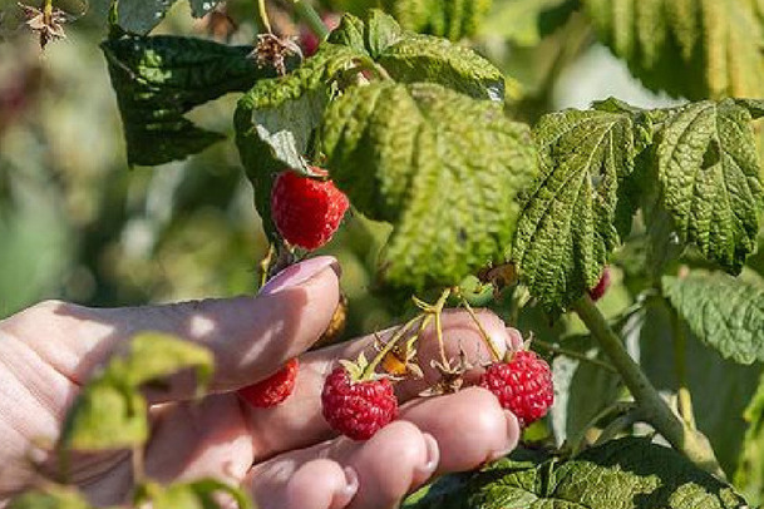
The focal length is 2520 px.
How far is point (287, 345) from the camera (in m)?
0.543
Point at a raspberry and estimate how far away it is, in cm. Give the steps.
Position in the image: (306, 208)
Endpoints: (276, 177), (330, 238)
Apparent size = sqrt((330 - 276)**2 + (238 - 177)**2) = 81 px
Physical size ~ 1.7 cm
Distance from the camera = focal length * physical size / apparent size = 2520 * 1.7 / 81 = 52.9 cm
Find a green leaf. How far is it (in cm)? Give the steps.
Position in the image: (428, 174)
Endpoints: (350, 89), (501, 257)
Apparent size = sqrt((501 - 350)**2 + (257 - 89)**2) = 226 px
Physical size ~ 4.1 cm
Distance from the camera = focal length * physical size / apparent size = 2520 * 4.1 / 226 = 45.7 cm
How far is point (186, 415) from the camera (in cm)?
58.6
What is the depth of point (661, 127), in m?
0.519
